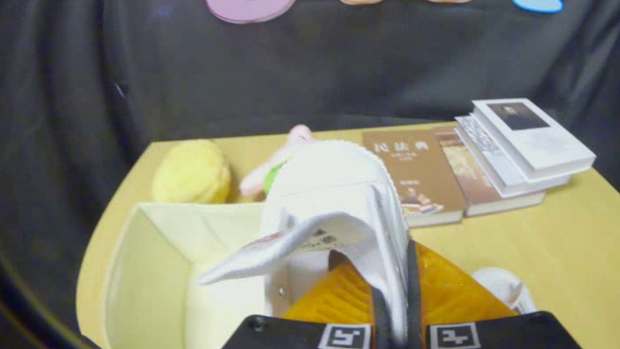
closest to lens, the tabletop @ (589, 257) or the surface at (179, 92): the tabletop @ (589, 257)
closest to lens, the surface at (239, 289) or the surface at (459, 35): the surface at (239, 289)
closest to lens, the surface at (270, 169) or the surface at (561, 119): the surface at (270, 169)
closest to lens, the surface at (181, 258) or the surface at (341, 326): the surface at (341, 326)
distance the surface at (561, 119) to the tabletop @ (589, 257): 69.5cm
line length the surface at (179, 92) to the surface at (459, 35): 86.5cm
